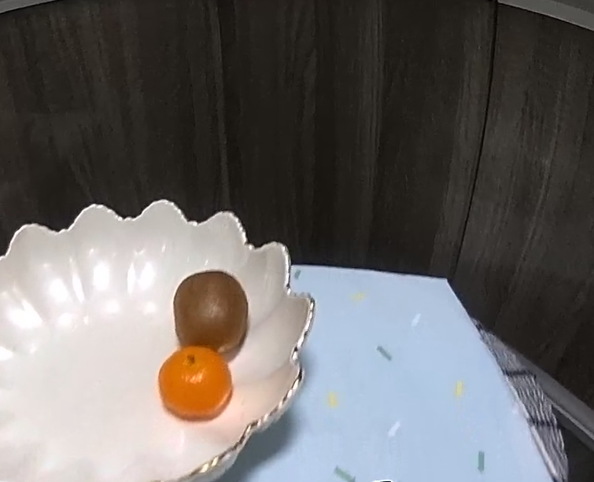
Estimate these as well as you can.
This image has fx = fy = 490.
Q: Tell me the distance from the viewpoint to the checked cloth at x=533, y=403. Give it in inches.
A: About 13.0in.
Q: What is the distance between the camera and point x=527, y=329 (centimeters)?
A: About 42.6cm.
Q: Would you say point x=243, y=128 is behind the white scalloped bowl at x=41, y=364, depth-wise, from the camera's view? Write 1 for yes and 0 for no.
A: 1
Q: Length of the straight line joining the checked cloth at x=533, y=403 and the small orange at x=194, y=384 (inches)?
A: About 10.1in.
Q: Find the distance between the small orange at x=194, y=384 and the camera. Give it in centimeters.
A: About 27.9cm.
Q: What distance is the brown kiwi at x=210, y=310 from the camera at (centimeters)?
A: About 31.7cm.
